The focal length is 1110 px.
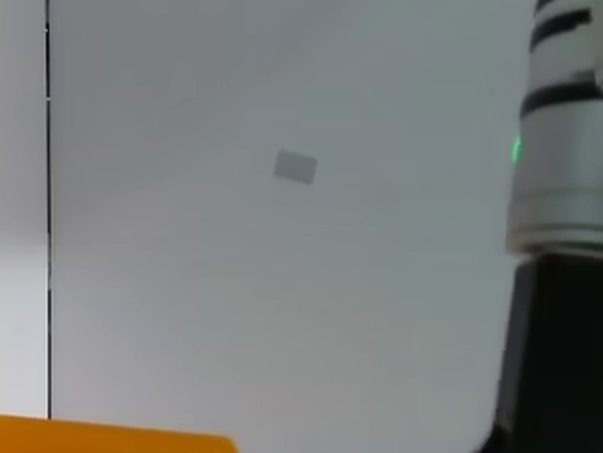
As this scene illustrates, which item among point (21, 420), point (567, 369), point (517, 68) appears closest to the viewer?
point (567, 369)

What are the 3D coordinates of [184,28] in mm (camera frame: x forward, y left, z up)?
(845, 88, 148)

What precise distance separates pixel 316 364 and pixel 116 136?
232 millimetres

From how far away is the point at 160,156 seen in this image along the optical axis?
0.848m

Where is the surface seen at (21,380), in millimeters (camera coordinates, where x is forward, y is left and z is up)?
(824, 211, -116)

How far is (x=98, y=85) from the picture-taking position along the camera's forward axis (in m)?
0.859

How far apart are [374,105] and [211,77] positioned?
124mm

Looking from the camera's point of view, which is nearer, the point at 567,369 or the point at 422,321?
the point at 567,369

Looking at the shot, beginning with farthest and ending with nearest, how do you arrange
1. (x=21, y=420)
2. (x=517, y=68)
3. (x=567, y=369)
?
(x=517, y=68), (x=21, y=420), (x=567, y=369)

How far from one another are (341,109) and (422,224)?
0.102m

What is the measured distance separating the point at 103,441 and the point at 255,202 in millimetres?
340

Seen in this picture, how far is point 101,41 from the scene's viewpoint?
85.9 centimetres

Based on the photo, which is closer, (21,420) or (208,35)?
(21,420)

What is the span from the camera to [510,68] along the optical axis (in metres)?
0.797

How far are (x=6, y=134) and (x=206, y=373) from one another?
230 millimetres

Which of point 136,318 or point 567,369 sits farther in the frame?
point 136,318

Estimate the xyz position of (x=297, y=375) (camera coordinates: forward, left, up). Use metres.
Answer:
(0.822, 0.002, -0.110)

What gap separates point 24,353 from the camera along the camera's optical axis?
83.0cm

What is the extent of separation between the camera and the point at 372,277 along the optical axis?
81.3 centimetres

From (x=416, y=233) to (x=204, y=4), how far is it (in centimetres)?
23.3

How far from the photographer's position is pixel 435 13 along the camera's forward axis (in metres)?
0.807

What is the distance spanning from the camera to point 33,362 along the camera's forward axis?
84.3cm

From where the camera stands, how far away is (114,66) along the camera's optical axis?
857 millimetres
